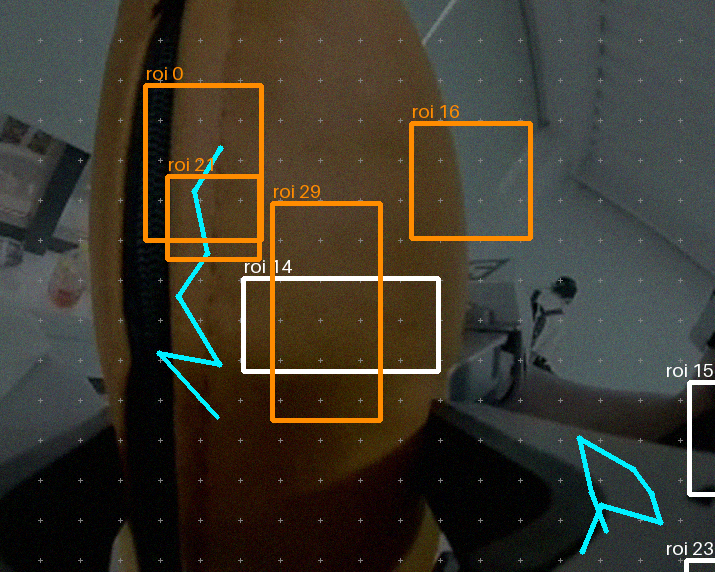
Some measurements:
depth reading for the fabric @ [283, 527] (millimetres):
69
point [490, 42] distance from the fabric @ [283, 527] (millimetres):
2062
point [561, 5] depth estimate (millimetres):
1425
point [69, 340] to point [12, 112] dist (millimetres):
656
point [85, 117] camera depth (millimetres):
623
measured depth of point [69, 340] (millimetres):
785
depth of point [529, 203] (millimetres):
2828
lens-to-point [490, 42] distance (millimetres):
1508
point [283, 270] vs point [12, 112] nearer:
point [283, 270]
